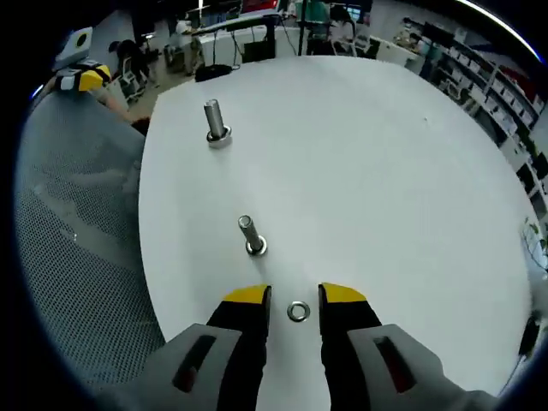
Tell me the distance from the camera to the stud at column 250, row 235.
5.0 in
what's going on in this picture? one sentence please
a gripper with yellow-tipped fingers is over a white tabletop with two bolts and a small metal ring on it, with a cluttered room in the background.
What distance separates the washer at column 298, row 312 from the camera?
5.5 in
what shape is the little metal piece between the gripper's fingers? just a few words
a small round ring
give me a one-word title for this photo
robotics
